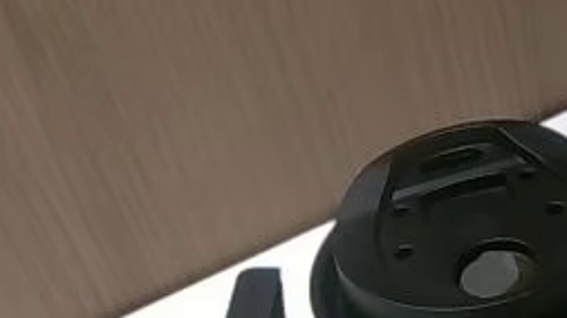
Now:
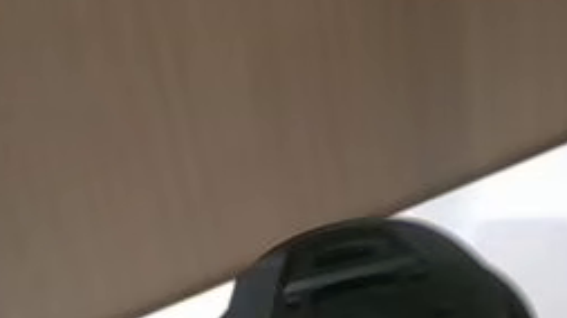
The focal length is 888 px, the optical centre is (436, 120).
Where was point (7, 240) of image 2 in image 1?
[135, 178]
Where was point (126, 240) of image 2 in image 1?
[247, 173]
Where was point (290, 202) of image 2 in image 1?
[405, 128]
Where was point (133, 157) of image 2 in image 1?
[246, 90]
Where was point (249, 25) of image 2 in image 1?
out of view
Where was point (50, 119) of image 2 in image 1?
[163, 57]
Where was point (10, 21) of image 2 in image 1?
out of view
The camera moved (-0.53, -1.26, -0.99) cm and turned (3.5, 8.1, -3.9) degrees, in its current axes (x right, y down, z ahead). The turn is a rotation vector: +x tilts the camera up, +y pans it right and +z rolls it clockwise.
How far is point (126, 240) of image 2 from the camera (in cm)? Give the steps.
Match in image 1: (247, 173)
Lens distortion: small
Corrected for the turn = (247, 173) rotated by (-3.5, -8.1, 3.9) degrees = (104, 213)
Shift in y = 213 - 240 = -27 px
Pixels from centre = 213 - 120 = 93 px
Depth = (focal length * move down - pixels from centre * move ahead) / shift = (888 * (-1.26) - 93 * (-0.99)) / (-27) = (-1118.88 - (-92.07)) / (-27) = -1026.81 / (-27) = 38.0 cm
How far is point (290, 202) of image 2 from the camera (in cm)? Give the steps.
Match in image 1: (405, 128)
Lens distortion: small
Corrected for the turn = (405, 128) rotated by (-3.5, -8.1, 3.9) degrees = (275, 176)
Shift in y = 176 - 202 = -26 px
Pixels from centre = 176 - 120 = 56 px
Depth = (focal length * move down - pixels from centre * move ahead) / shift = (888 * (-1.26) - 56 * (-0.99)) / (-26) = (-1118.88 - (-55.44)) / (-26) = -1063.44 / (-26) = 40.9 cm
